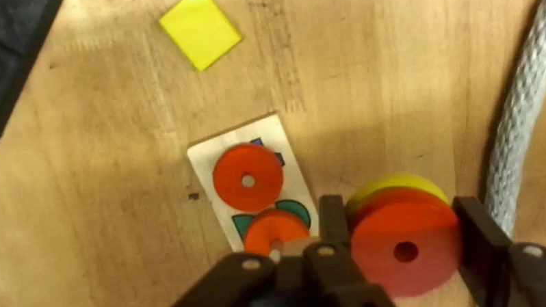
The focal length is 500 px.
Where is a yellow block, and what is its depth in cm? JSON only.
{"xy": [201, 29], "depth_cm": 25.3}
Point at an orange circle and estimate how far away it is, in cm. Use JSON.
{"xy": [406, 273], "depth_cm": 15.1}
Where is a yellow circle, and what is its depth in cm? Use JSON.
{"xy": [402, 182], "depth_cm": 15.9}
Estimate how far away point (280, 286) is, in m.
0.120
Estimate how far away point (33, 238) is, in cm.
29.9
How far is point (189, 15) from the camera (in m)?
0.251
